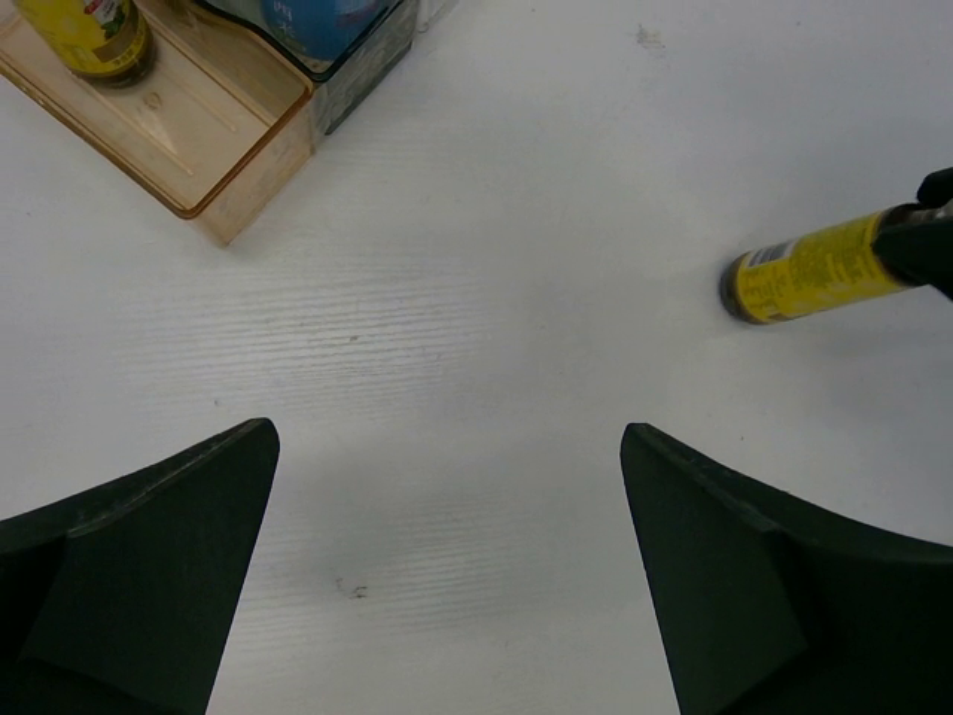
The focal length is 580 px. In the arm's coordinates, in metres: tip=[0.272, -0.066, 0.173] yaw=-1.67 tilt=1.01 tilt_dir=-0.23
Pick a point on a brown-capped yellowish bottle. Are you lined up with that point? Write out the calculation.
Brown-capped yellowish bottle: at (100, 37)
Where the gripper would land, going straight down: (397, 432)
Offset right in the image ~ -0.136 m
Offset up in the image ~ 0.169 m
Image right, in the arm's axes = (cos(yaw), sin(yaw)) = (cos(-1.67), sin(-1.67)) = (-0.099, -0.995)
Image up, in the arm's axes = (-sin(yaw), cos(yaw)) = (0.995, -0.099)
Move = offset right * image right + offset up * image up = -0.136 * (-0.099, -0.995) + 0.169 * (0.995, -0.099) = (0.182, 0.119) m
New position = tip + move = (0.272, -0.066) + (0.182, 0.119) = (0.454, 0.053) m
Length of the move = sqrt(0.182**2 + 0.119**2) = 0.217 m
Lined up (within 0.02 m)? 0.217 >= 0.02, so no
